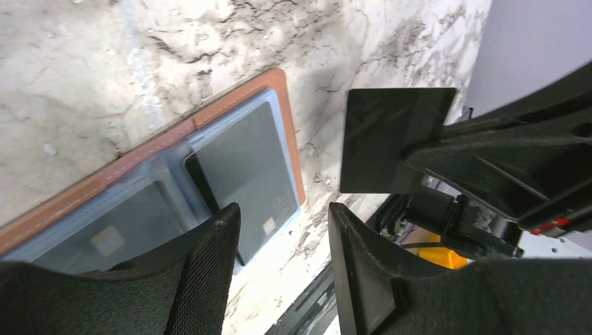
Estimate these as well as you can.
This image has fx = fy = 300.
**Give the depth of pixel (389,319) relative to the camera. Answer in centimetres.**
5.8cm

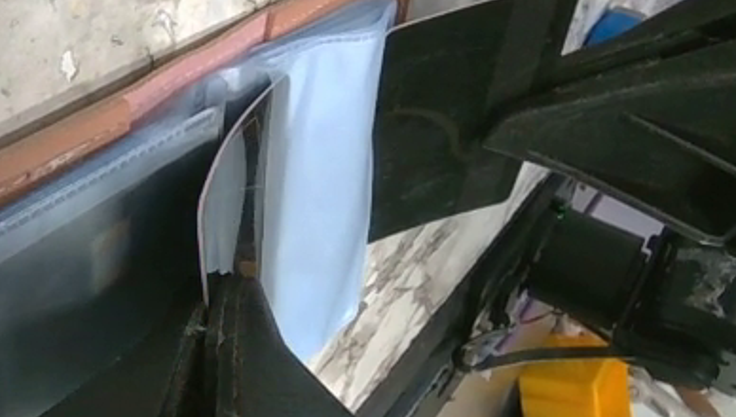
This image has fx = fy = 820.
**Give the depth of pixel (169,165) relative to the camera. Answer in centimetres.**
13.9cm

